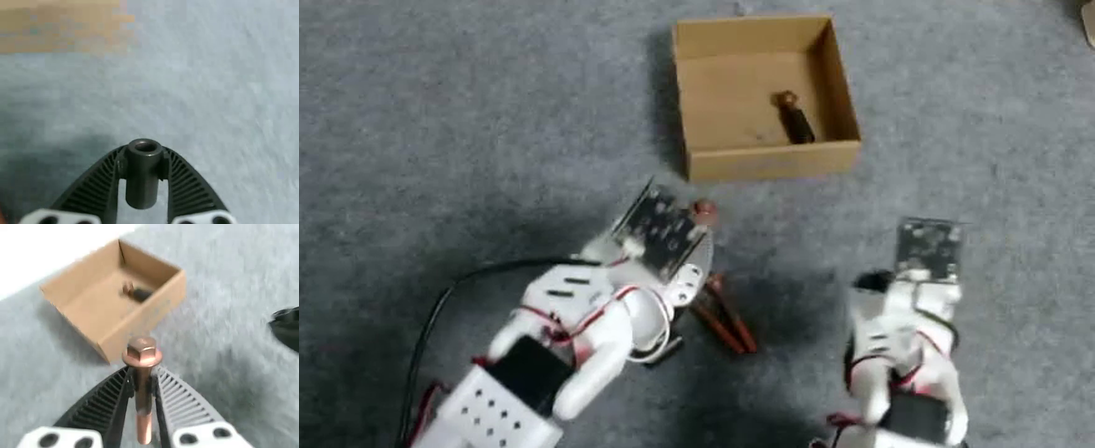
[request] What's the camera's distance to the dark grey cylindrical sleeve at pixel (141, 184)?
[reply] 11.4 cm.
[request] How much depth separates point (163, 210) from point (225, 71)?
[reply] 5.1 cm.
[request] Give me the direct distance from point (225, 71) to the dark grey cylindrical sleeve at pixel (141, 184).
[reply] 14.6 cm.
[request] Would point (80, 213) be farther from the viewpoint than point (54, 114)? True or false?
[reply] False.
